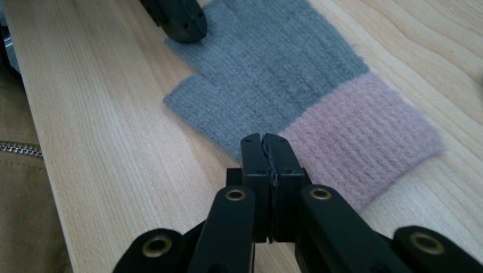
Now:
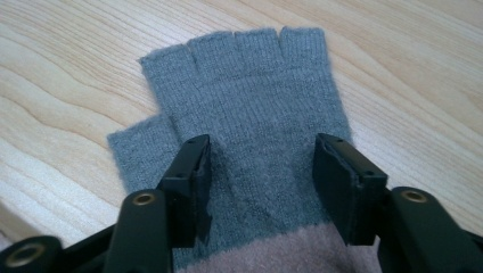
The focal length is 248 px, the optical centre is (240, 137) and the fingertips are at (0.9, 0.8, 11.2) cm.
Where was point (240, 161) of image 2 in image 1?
out of view
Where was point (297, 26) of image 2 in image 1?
out of view
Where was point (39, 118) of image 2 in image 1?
[405, 33]
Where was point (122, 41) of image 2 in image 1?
out of view
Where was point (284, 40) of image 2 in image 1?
out of view
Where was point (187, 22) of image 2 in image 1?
out of view
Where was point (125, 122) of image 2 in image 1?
out of view
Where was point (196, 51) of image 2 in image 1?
out of view
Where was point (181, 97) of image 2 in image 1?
out of view
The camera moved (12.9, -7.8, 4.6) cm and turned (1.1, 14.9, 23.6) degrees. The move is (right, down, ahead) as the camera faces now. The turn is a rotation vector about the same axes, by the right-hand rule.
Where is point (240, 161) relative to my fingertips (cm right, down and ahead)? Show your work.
In image 1: out of view, so can't triangulate
Estimated depth ≈ 9.8 cm
Right of the camera = (x − centre x) × depth / focal length = (240 − 240) × 9.8 / 248 = 0.0 cm
Down from the camera = (y − centre y) × depth / focal length = (161 − 137) × 9.8 / 248 = 0.9 cm
Offset = (right, down, depth) − fingertips = (0.0, 0.9, 9.8) − (0.9, 0.8, 11.2) = (-0.9, 0.1, -1.4) cm
If I closed now, would that point be between the fingertips? yes
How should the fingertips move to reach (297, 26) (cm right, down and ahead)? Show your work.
In image 1: out of view, so can't triangulate
Estimated depth ≈ 14.4 cm
Right of the camera = (x − centre x) × depth / focal length = (297 − 240) × 14.4 / 248 = 3.3 cm
Down from the camera = (y − centre y) × depth / focal length = (26 − 137) × 14.4 / 248 = -6.4 cm
Offset = (right, down, depth) − fingertips = (3.3, -6.4, 14.4) − (0.9, 0.8, 11.2) = (2.4, -7.2, 3.2) cm
If I closed now, would that point be between the fingertips? no
